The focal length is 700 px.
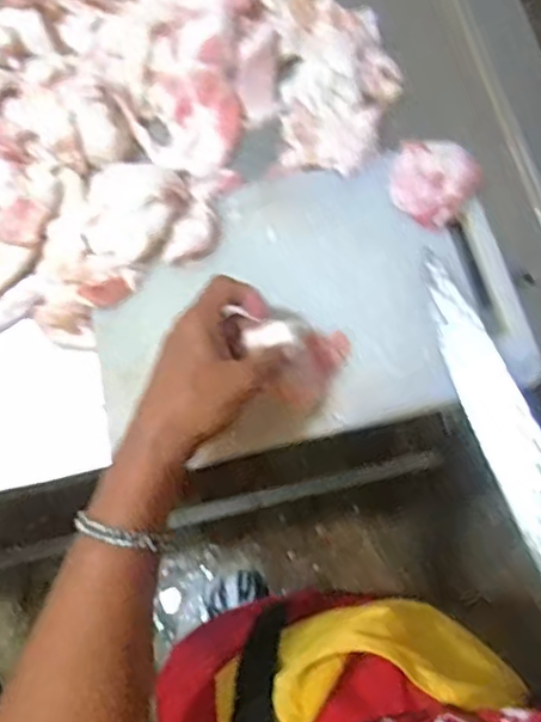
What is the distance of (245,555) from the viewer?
4.297 ft

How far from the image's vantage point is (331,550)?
1.29m

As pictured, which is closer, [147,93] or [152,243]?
[152,243]

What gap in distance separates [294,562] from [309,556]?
0.099 feet

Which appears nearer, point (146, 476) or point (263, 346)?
point (146, 476)

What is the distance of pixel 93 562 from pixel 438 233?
373mm

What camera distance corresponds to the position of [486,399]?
0.53 m

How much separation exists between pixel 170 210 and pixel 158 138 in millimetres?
112

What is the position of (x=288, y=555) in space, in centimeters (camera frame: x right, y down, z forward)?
(3.3, 35.3, 130.4)

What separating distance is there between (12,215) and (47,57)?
153 mm

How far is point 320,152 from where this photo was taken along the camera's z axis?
619 mm

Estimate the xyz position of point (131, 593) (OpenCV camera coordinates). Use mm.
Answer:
(-73, 123, 382)

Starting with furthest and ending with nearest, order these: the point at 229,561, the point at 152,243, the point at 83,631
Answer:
the point at 229,561 → the point at 152,243 → the point at 83,631

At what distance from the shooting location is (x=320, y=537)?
129.2cm

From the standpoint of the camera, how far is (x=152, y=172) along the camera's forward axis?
0.61m

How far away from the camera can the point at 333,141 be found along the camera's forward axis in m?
0.62

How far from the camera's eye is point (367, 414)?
0.54 meters

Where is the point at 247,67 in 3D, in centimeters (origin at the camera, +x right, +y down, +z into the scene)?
(-2.1, -27.0, 63.4)

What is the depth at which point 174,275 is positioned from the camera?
0.59 meters

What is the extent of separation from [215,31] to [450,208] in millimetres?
256

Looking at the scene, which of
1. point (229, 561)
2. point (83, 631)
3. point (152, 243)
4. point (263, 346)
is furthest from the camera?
point (229, 561)

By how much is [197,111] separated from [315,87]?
110 mm
